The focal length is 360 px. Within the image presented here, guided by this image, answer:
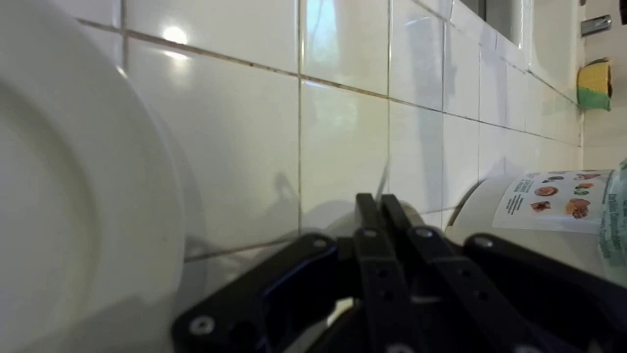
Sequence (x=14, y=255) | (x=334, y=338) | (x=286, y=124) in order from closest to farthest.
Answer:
(x=334, y=338) → (x=14, y=255) → (x=286, y=124)

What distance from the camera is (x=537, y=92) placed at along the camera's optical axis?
716 millimetres

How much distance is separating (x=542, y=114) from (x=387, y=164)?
600mm

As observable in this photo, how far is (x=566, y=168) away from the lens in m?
0.95

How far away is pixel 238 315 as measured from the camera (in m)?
0.09

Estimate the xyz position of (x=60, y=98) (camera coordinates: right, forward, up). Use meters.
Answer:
(-0.096, 0.136, 0.030)

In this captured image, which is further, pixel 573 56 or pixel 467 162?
pixel 573 56

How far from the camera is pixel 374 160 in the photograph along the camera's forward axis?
1.039ft

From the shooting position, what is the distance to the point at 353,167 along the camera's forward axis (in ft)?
0.97

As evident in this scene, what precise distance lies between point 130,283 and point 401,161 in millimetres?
263

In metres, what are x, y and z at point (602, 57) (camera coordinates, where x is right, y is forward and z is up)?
(0.837, 1.049, 0.351)

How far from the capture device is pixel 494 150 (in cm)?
54.4

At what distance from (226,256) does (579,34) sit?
1253 millimetres

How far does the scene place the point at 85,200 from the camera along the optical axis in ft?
0.48

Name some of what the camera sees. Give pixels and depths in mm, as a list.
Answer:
- thin handle [383,178]: 328 mm

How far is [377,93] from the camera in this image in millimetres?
317

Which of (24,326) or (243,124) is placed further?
(243,124)

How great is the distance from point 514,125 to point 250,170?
555 millimetres
